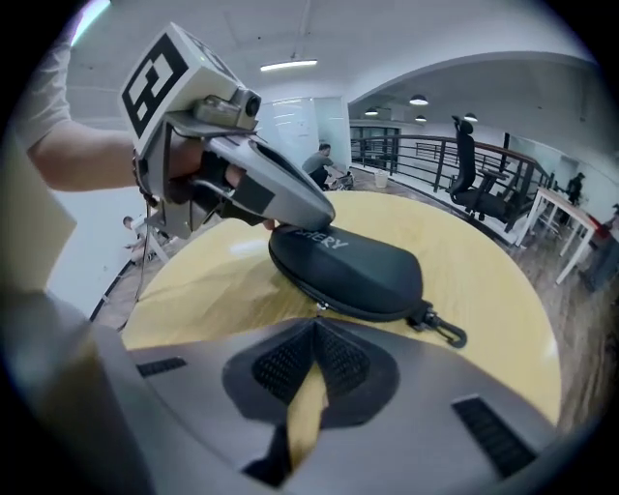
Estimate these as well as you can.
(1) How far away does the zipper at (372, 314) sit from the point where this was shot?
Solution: Roughly 9.1cm.
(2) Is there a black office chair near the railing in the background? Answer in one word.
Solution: Yes
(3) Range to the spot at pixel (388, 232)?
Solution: Roughly 21.2cm.
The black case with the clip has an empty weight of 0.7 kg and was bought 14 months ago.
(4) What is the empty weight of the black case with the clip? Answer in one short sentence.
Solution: The black case has an empty weight of 0.7 kg.
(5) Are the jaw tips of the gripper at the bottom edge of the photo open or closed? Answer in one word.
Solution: Closed
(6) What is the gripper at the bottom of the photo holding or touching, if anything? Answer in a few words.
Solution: The zipper pull of a black case
